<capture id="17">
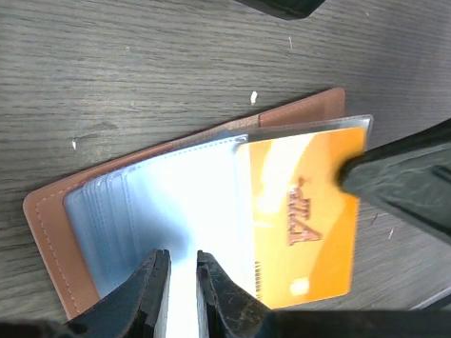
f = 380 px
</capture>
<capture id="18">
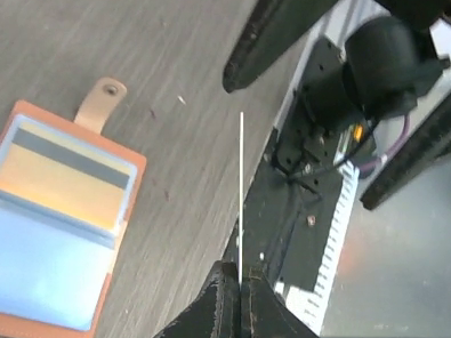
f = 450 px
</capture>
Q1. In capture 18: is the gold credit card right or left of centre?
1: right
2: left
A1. 2

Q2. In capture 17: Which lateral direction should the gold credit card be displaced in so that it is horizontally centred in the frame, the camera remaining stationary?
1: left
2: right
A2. 1

